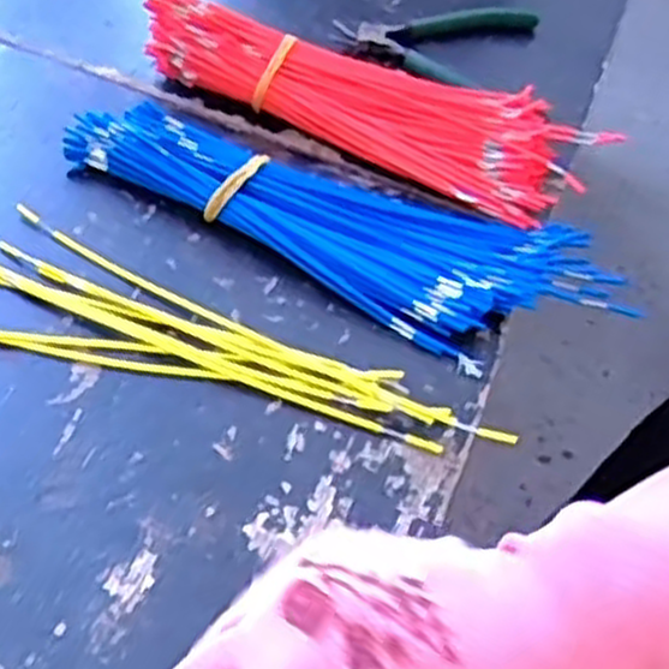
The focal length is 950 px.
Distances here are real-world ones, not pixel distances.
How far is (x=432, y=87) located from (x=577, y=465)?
690 mm

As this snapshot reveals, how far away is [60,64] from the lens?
0.557m

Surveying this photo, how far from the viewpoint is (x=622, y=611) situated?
0.861 ft

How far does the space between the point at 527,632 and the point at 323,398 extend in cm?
17.8

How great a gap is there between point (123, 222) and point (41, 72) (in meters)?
0.139

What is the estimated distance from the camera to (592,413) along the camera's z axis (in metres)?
1.177

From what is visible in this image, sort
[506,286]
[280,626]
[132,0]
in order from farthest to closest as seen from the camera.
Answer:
[132,0]
[506,286]
[280,626]

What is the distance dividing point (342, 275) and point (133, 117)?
0.150 meters

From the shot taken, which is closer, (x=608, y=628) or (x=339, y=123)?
(x=608, y=628)

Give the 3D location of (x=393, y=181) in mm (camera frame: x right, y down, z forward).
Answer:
(32, -85, 529)

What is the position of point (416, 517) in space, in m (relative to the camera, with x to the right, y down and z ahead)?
(0.031, 0.070, 0.392)

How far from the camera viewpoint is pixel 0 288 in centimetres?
43.7

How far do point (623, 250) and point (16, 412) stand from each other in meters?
1.108

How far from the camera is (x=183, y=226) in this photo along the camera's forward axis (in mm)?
487

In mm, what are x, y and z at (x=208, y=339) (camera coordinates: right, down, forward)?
(-58, 2, 434)

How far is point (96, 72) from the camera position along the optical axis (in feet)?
1.848

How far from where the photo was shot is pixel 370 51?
0.617m

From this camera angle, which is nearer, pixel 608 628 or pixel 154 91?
pixel 608 628

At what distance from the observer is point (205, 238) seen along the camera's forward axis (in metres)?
0.481

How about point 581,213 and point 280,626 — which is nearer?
point 280,626

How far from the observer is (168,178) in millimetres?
484

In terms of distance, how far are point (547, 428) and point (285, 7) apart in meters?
0.659

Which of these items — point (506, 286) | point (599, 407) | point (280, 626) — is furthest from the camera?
point (599, 407)
